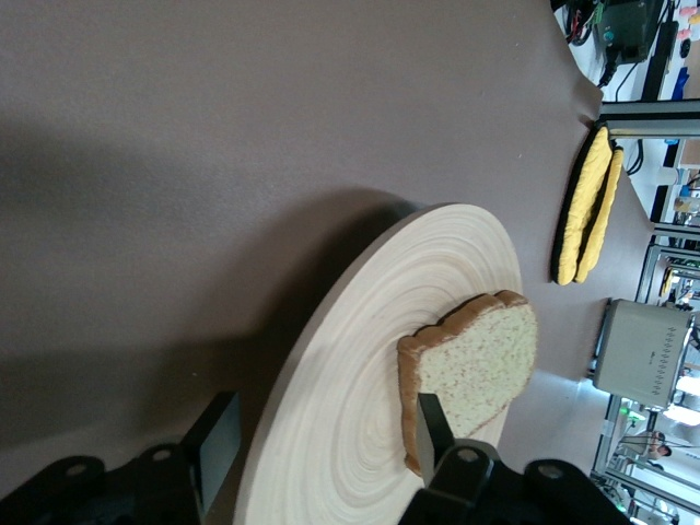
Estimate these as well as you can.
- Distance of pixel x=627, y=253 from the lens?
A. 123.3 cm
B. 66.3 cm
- A. 123.3 cm
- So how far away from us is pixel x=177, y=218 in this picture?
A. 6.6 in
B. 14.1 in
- A. 6.6 in
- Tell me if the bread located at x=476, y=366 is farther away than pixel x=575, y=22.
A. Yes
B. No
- B. No
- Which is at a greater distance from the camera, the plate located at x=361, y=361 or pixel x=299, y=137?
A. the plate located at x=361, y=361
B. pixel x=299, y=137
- A. the plate located at x=361, y=361
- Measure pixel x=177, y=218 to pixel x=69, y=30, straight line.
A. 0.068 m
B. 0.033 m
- A. 0.068 m
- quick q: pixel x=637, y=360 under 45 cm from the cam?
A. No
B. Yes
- A. No
